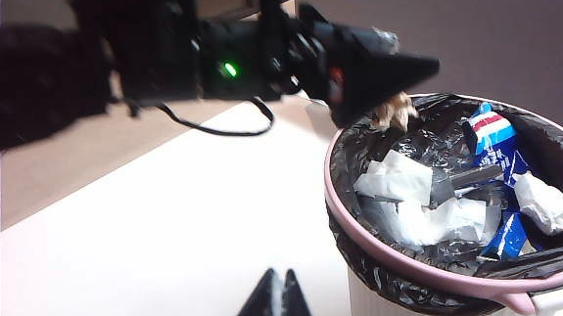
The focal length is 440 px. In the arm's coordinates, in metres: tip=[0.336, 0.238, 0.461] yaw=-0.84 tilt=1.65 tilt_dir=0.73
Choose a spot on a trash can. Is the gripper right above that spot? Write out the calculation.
Trash can: at (382, 272)
Spot straight below the gripper: below the image
Offset right in the image ≈ 0.040 m
Offset up in the image ≈ 0.163 m
Image right, in the arm's axes = (cos(yaw), sin(yaw)) = (cos(-0.84), sin(-0.84)) = (0.667, -0.745)
Image up, in the arm's axes = (-sin(yaw), cos(yaw)) = (0.745, 0.667)
Move = offset right × image right + offset up × image up = 0.040 × (0.667, -0.745) + 0.163 × (0.745, 0.667) = (0.148, 0.079) m
Target = tip + move = (0.336, 0.238) + (0.148, 0.079) = (0.484, 0.317) m
Length of the move = √(0.148² + 0.079²) = 0.168 m
Lined up (within 0.02 m)? 0.168 ≥ 0.02, so no
